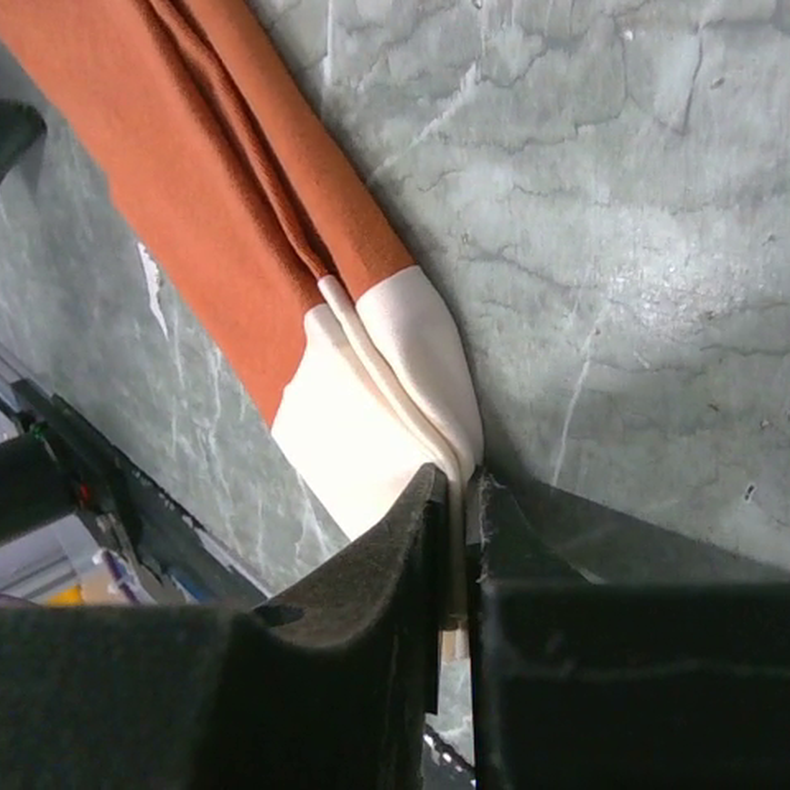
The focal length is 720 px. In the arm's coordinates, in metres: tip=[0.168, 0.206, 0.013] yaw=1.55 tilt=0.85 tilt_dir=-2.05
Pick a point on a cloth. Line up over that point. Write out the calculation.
Cloth: at (237, 190)
Going straight down, the gripper lands at: (486, 470)
Offset right in the image ≈ -0.063 m
Offset up in the image ≈ 0.051 m
Image right, in the arm's axes = (cos(yaw), sin(yaw)) = (cos(1.55), sin(1.55)) = (0.021, 1.000)
Image up, in the arm's axes = (-sin(yaw), cos(yaw)) = (-1.000, 0.021)
Move = offset right · image right + offset up · image up = -0.063 · (0.021, 1.000) + 0.051 · (-1.000, 0.021) = (-0.052, -0.062) m
Target = tip + move = (0.168, 0.206) + (-0.052, -0.062) = (0.116, 0.144) m
Distance to move = √((-0.052)² + (-0.062)²) = 0.081 m
Already lined up (within 0.02 m)? 0.081 ≥ 0.02, so no
